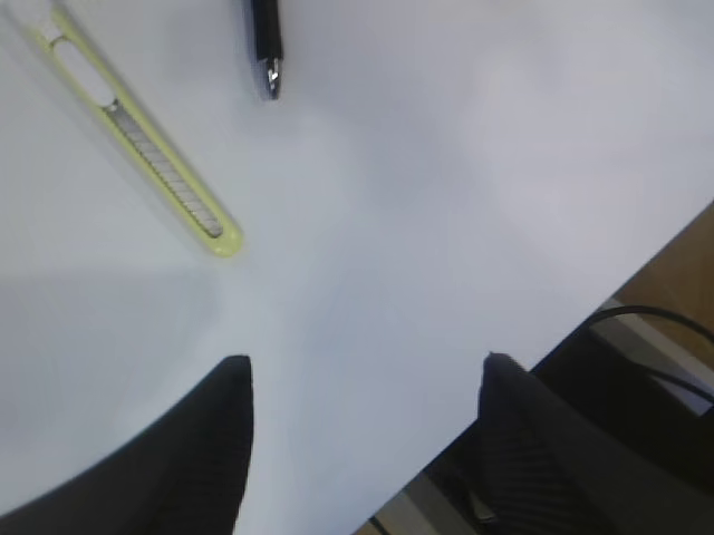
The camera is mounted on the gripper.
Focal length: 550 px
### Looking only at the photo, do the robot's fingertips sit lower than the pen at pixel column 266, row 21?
Yes.

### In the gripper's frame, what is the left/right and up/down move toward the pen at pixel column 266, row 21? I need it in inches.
1.6 in left and 3.1 in up.

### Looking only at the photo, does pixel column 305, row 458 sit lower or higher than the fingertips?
Lower.

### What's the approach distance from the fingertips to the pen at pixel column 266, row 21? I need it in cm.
14.7 cm.

